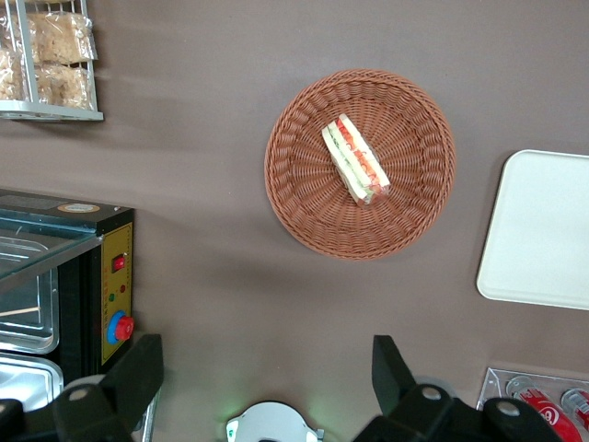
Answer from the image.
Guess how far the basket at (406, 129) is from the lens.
Estimated at 58 cm.
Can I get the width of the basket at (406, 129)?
About 29 cm, judging by the image.
